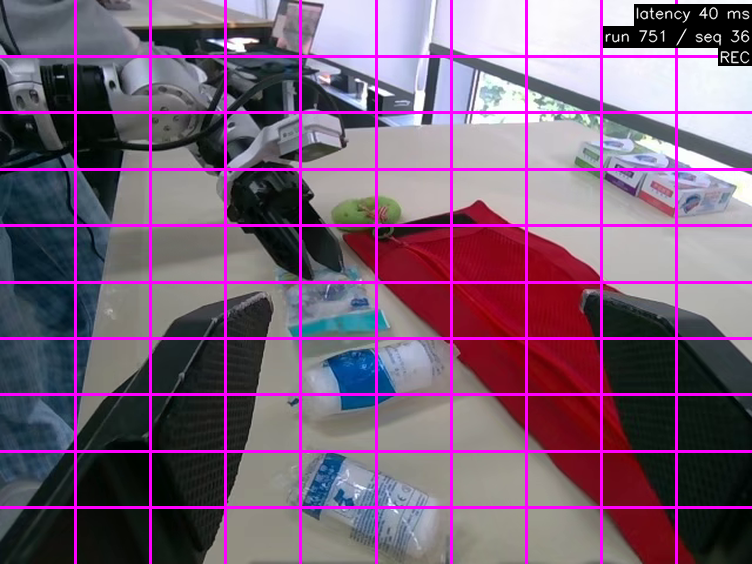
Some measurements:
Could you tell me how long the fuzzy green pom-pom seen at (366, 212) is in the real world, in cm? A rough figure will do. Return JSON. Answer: {"estimate_cm": 7}
